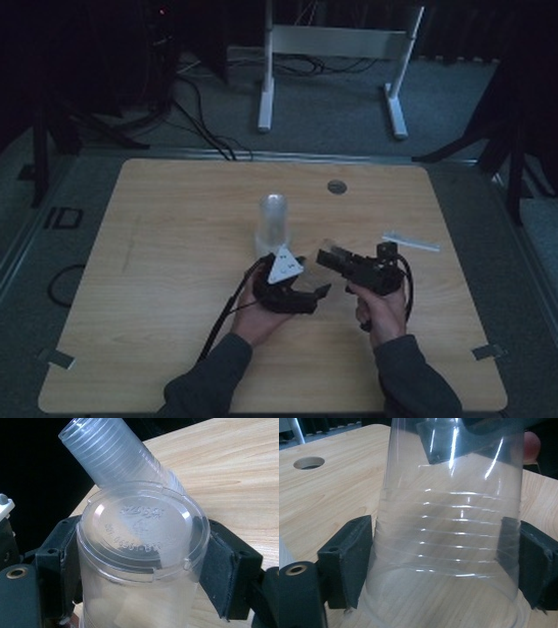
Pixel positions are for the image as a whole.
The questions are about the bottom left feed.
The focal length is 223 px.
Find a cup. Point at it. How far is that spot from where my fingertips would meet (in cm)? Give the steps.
Where the fingertips would meet: pixel (132, 540), depth ~ 11.2 cm
Cup: pixel (141, 539), depth ~ 8.9 cm
Ahead = object depth - fingertip depth = 8.9 - 11.2 = -2.3 cm
Right of the fingertips ~ 0.2 cm
Down from the fingertips ~ -0.2 cm
Distance = sqrt(ahead**2 + right**2 + down**2) = sqrt((-2.3)**2 + 0.2**2 + (-0.2)**2) = 2.3 cm
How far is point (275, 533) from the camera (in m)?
0.207
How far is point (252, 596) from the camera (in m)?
0.074
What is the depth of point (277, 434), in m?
0.291
